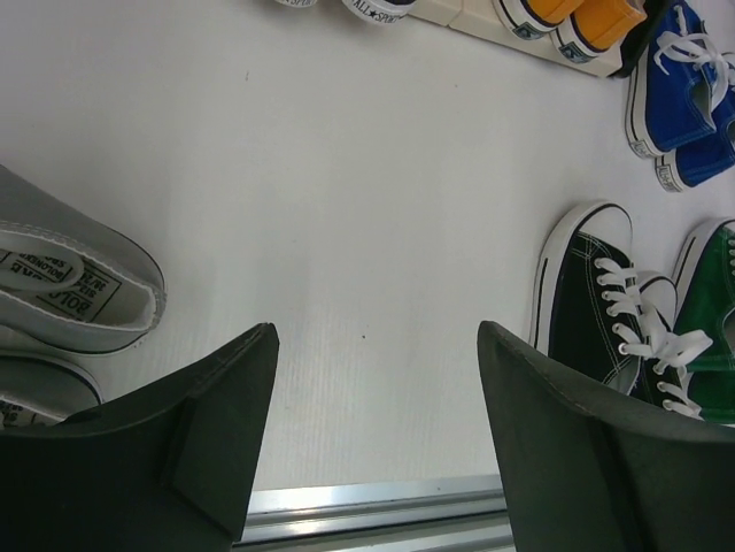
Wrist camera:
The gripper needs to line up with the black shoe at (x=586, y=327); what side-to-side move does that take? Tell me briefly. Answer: Close to 18.2 cm to the right.
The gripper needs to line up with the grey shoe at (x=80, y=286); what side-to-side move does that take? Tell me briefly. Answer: Close to 15.3 cm to the left.
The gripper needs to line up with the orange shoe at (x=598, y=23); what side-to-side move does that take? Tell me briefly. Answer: Close to 19.8 cm to the right.
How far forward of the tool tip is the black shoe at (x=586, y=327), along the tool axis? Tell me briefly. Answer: Looks like 13.6 cm.
